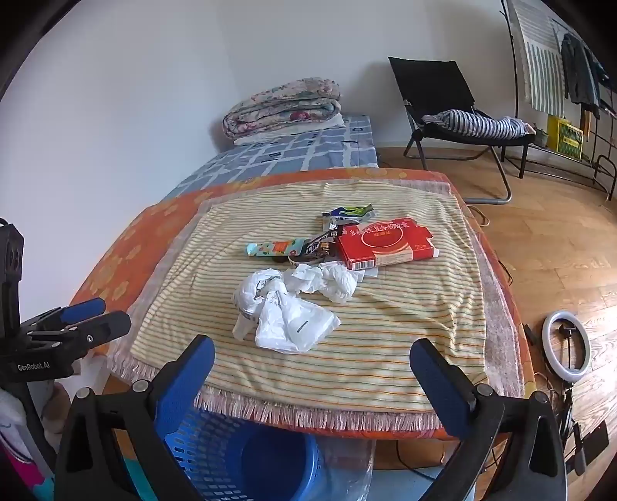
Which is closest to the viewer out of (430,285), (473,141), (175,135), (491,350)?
(491,350)

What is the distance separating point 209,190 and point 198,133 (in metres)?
0.78

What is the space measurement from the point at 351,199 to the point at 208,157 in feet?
4.09

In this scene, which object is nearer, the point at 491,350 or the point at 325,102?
the point at 491,350

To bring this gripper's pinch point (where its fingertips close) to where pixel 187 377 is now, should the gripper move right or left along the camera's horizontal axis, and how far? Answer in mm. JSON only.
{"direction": "left", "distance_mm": 51}

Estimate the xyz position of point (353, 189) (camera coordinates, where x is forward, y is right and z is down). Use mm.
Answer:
(517, 97, -181)

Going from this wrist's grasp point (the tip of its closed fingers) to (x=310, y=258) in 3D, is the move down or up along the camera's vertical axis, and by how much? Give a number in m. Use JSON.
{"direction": "up", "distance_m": 0.051}

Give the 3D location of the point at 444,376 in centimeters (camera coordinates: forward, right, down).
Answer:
(7.2, 5.1, 4.1)

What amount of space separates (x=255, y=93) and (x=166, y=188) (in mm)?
1152

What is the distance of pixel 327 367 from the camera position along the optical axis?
0.823 feet

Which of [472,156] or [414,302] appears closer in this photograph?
[414,302]

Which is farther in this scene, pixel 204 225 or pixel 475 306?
pixel 204 225

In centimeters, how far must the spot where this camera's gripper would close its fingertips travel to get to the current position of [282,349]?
14.1

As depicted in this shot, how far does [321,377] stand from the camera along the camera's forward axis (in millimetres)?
243

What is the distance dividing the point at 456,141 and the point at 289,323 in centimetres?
100.0

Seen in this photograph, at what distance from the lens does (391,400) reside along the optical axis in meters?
0.21

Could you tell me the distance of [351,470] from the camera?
0.36 metres

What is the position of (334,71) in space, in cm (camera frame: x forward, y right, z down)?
(131.1, 18.2, -147.1)

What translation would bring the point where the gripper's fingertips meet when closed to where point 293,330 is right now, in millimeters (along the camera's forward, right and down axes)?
(138, -21, 35)

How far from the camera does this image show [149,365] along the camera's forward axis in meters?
0.28

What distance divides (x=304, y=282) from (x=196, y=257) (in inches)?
10.56

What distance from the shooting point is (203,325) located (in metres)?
0.32

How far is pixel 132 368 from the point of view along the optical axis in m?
0.28

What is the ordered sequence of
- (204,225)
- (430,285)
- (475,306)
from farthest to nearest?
(204,225) → (430,285) → (475,306)

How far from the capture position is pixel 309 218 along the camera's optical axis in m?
0.46

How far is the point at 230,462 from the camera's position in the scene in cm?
36.7

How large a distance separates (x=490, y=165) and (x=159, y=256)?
1.95m
